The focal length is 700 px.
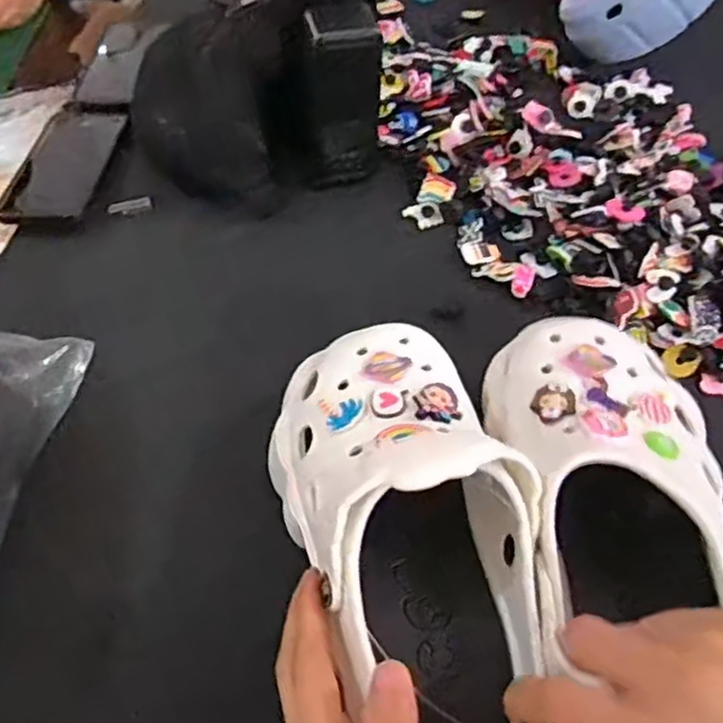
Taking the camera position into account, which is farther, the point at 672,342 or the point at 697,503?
the point at 672,342

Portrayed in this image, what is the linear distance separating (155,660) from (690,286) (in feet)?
1.57

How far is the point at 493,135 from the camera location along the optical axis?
0.67 m

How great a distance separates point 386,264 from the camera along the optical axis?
22.45 inches

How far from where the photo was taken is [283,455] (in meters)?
0.39

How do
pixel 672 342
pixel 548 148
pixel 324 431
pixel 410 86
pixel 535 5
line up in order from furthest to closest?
pixel 535 5
pixel 410 86
pixel 548 148
pixel 672 342
pixel 324 431

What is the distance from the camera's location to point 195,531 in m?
0.52

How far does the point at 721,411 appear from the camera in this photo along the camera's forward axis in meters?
0.49

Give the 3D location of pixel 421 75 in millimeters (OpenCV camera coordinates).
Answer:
(59, -280, 724)

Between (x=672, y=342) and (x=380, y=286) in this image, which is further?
(x=380, y=286)

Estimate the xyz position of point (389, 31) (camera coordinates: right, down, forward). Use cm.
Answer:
(2.9, -35.2, 79.0)

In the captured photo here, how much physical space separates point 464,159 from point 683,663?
0.50 meters

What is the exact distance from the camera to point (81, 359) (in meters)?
0.46

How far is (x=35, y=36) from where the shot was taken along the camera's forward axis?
0.99 m

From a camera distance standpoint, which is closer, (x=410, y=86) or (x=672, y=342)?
(x=672, y=342)

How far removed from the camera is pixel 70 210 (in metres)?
0.60

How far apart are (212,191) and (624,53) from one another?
43.1 centimetres

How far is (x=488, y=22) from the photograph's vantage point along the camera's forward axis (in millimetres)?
854

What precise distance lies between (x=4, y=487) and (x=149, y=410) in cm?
15.4

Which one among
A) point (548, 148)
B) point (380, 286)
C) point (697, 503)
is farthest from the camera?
point (548, 148)

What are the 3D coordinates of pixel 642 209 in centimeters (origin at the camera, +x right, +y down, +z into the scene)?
(22.2, -11.9, 57.4)

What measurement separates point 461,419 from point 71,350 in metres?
0.26

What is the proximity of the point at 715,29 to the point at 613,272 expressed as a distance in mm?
813
